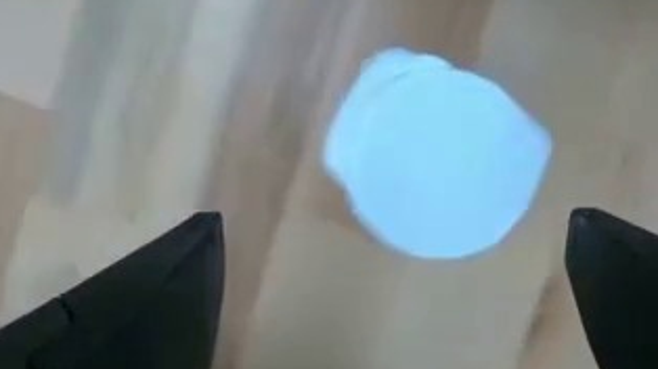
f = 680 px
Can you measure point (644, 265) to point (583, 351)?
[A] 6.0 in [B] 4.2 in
A
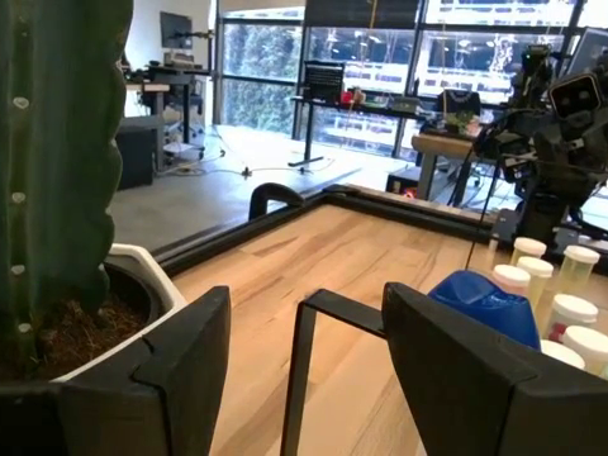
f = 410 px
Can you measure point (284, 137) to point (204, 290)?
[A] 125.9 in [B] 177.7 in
B
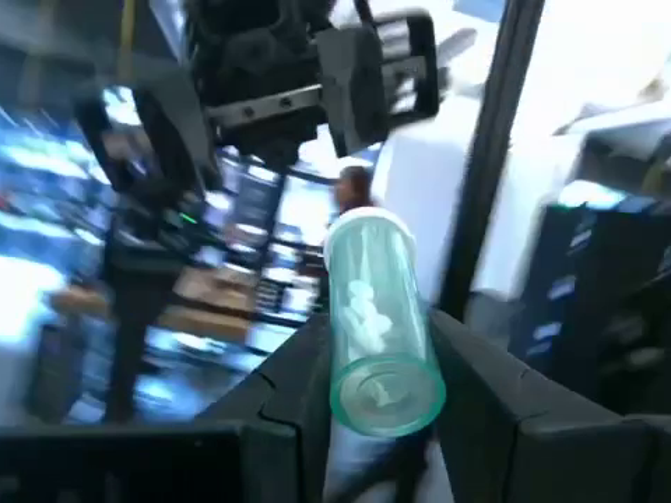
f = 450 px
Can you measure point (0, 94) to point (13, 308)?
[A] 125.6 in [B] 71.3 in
B
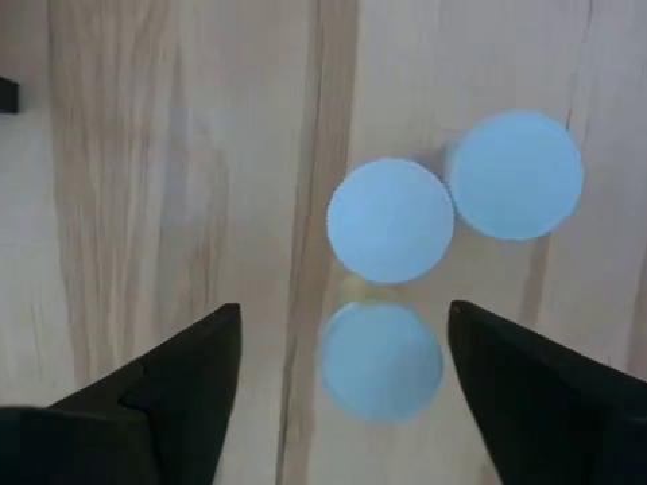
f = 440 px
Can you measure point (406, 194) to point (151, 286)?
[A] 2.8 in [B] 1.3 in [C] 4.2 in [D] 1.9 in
C
